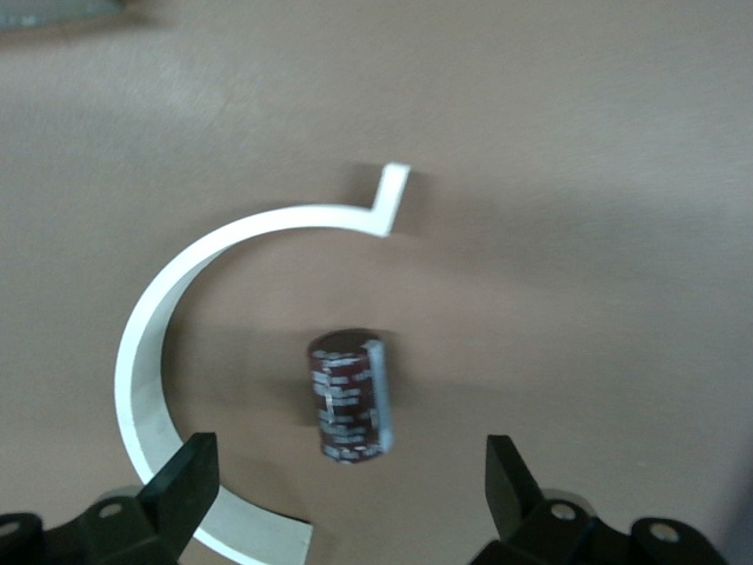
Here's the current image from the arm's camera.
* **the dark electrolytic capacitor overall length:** 53 mm
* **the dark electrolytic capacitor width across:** 28 mm
